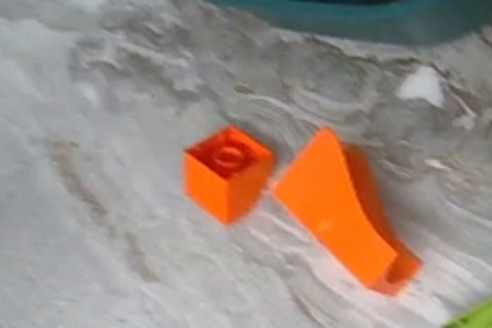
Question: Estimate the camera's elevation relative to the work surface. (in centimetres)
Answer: It's 34.0 centimetres up.

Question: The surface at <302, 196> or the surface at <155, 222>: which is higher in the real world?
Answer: It's the surface at <302, 196>.

